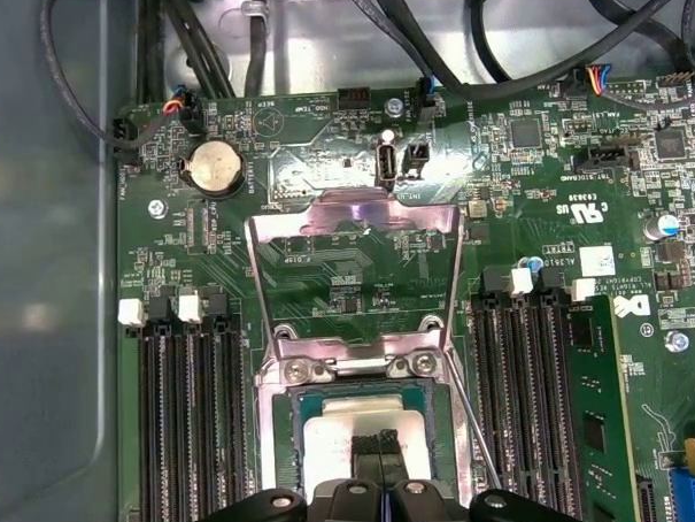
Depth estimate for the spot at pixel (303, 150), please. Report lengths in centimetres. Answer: The spot at pixel (303, 150) sits about 18.1 cm away.
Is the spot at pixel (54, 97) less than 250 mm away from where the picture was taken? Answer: Yep
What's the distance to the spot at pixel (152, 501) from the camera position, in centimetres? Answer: About 16.0 cm.
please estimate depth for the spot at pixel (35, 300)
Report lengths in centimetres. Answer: The spot at pixel (35, 300) sits about 13.1 cm away.
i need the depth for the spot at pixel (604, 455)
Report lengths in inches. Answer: It's 5.7 in away.
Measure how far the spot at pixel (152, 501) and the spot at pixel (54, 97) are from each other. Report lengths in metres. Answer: Around 0.142 m.
